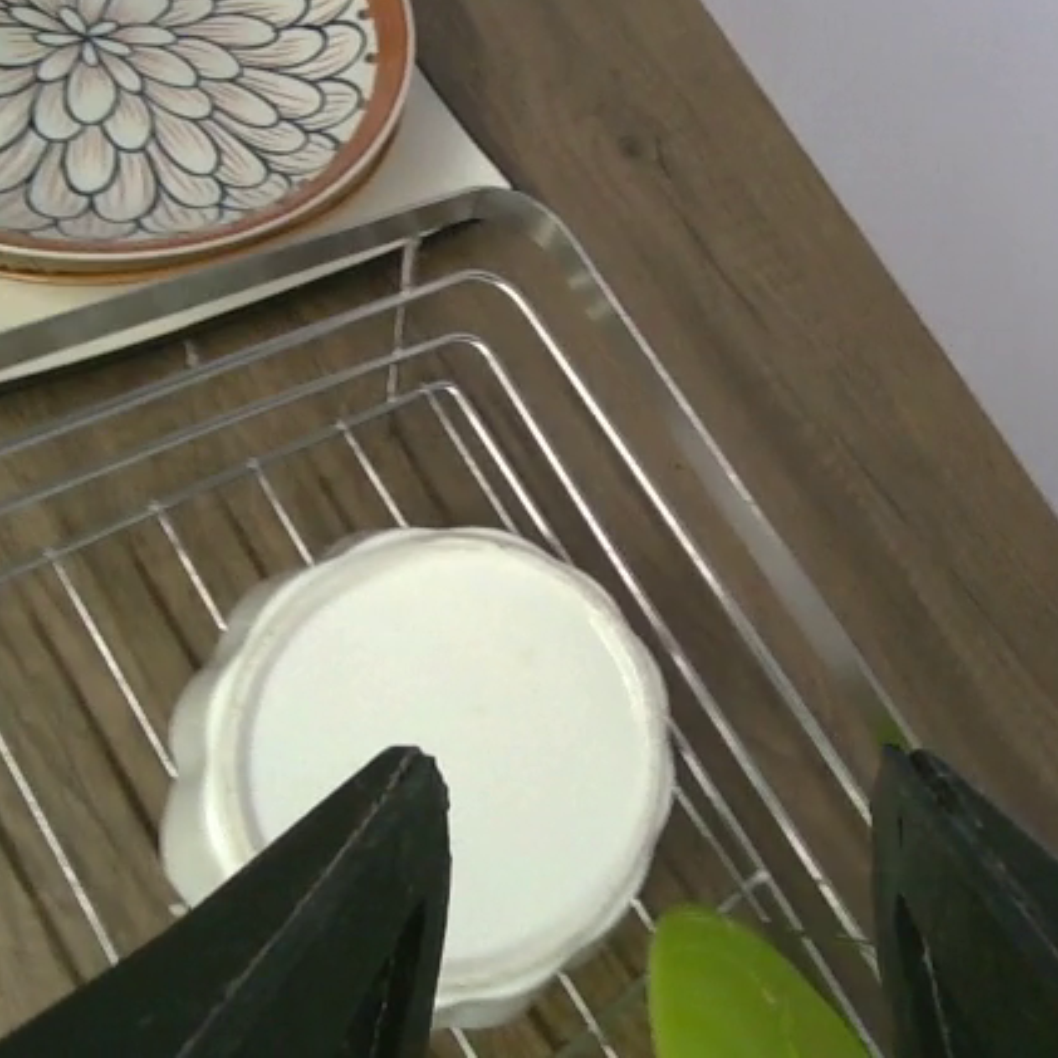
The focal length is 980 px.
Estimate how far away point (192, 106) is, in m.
0.332
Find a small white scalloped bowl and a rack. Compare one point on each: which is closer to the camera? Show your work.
Small white scalloped bowl: at (458, 644), depth ≈ 25.6 cm
Rack: at (43, 581), depth ≈ 28.8 cm
Compare the depths: 25.6 < 28.8
Closer: small white scalloped bowl
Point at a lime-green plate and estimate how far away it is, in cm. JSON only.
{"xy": [727, 996], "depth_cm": 22.9}
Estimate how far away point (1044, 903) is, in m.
0.062
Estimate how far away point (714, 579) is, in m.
0.373
